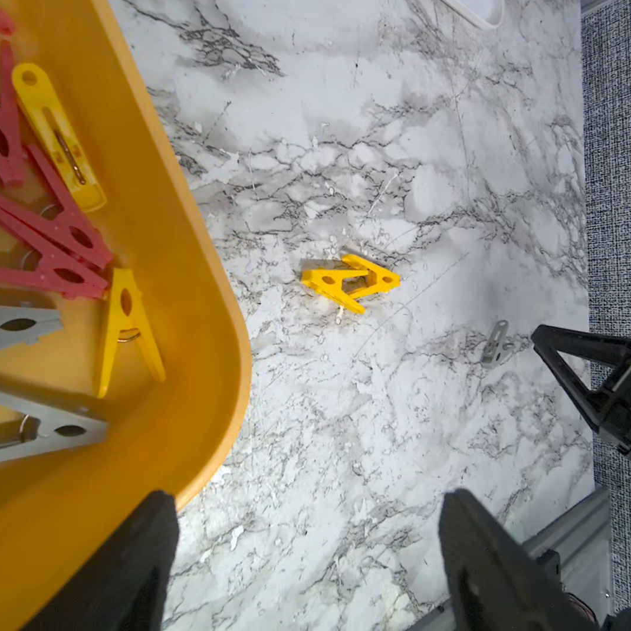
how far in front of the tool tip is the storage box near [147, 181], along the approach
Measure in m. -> 0.091 metres.
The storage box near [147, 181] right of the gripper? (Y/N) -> N
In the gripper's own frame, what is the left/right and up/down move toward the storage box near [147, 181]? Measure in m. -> 0.059 metres left, then 0.052 metres up.
